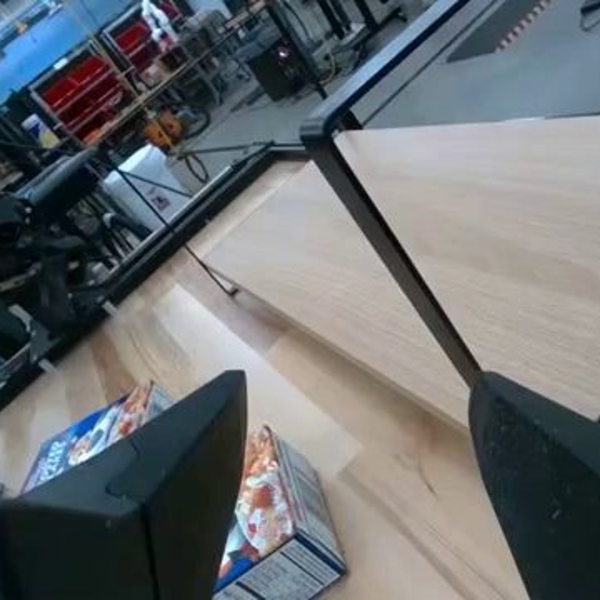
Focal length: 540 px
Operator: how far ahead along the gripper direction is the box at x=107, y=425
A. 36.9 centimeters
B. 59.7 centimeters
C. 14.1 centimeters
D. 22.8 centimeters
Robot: D. 22.8 centimeters
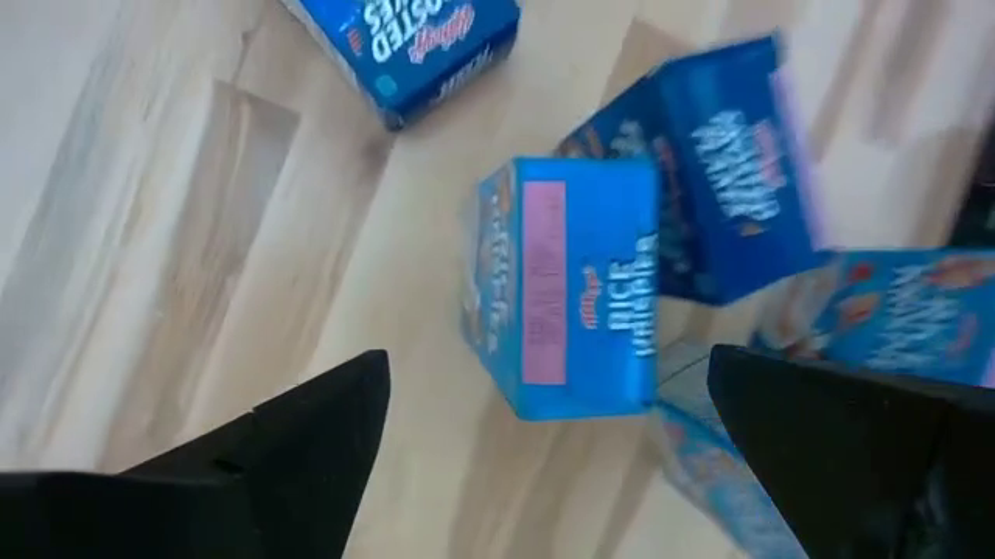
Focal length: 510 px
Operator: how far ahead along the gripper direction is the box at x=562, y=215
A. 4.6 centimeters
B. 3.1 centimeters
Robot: B. 3.1 centimeters
